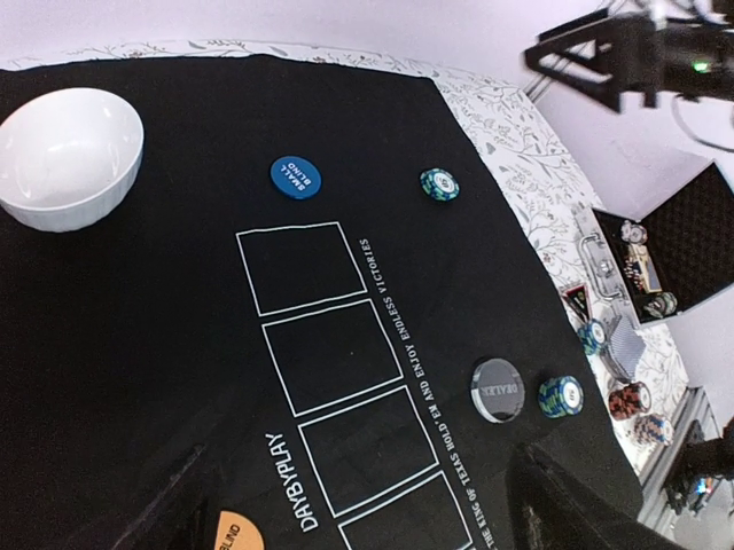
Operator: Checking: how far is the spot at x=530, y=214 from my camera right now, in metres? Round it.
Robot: 0.50 m.
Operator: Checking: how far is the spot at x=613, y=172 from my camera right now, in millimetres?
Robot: 670 mm.
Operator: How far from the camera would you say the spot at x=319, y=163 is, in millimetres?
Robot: 373 mm.
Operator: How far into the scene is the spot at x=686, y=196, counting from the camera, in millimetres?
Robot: 524 mm.
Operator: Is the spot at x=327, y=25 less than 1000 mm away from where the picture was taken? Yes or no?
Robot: Yes.
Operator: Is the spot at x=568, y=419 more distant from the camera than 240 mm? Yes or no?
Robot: Yes.
